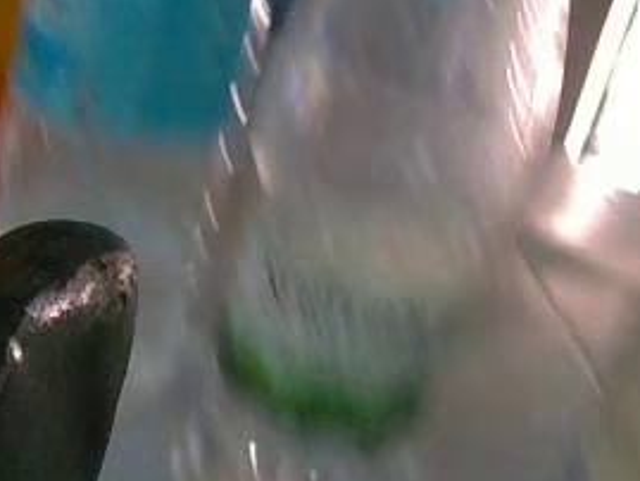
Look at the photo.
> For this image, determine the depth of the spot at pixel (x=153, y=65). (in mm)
Approx. 261 millimeters
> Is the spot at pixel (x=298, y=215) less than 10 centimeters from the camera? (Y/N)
N
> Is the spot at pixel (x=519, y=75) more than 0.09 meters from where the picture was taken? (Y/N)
Y
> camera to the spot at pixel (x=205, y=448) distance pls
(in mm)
Approx. 282 millimeters
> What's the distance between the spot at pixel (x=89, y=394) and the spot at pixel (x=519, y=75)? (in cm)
Approx. 16.0 centimeters
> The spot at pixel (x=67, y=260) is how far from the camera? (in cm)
Approx. 8.4 centimeters
